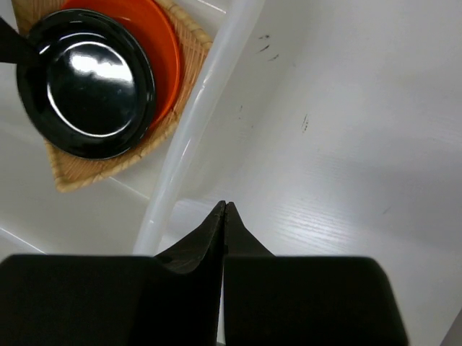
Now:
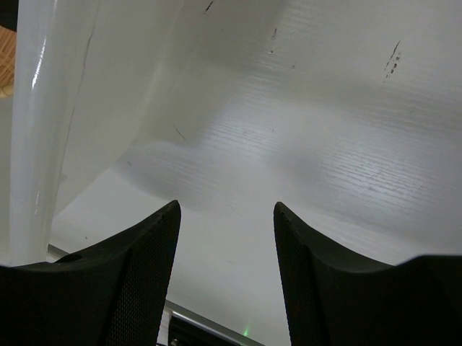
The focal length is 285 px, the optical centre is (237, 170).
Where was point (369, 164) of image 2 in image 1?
[300, 183]
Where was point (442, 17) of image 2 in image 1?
[324, 104]
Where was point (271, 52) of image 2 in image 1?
[239, 118]
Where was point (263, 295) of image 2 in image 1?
hidden
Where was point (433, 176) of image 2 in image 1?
[335, 188]
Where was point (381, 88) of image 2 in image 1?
[301, 138]
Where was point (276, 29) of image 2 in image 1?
[242, 106]
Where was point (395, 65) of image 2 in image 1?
[306, 126]
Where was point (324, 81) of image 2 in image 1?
[270, 134]
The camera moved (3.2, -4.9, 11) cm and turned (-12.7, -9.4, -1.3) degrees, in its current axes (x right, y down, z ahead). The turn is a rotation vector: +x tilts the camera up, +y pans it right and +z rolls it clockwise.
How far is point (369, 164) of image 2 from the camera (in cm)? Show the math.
In image 1: (300, 183)
Lens distortion: small
With the camera's turn undone = (300, 183) rotated by (12.7, 9.4, 1.3) degrees = (353, 120)
Disparity in y = 120 − 164 = -44 px
Pixels from centre = 120 − 170 = -50 px
Depth = (focal length × move down − pixels from centre × move ahead) / disparity = (285 × (-4.9) − (-50) × 11) / (-44) = (-1396.5 − (-550)) / (-44) = -846.5 / (-44) = 19.2 cm
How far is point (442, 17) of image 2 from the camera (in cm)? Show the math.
In image 1: (324, 104)
Lens distortion: small
With the camera's turn undone = (324, 104) rotated by (12.7, 9.4, 1.3) degrees = (391, 28)
Disparity in x = 391 − 442 = -51 px
Pixels from centre = 391 − 237 = 154 px
Depth = (focal length × move right − pixels from centre × move ahead) / disparity = (285 × 3.2 − 154 × 11) / (-51) = (912 − 1694) / (-51) = -782 / (-51) = 15.3 cm
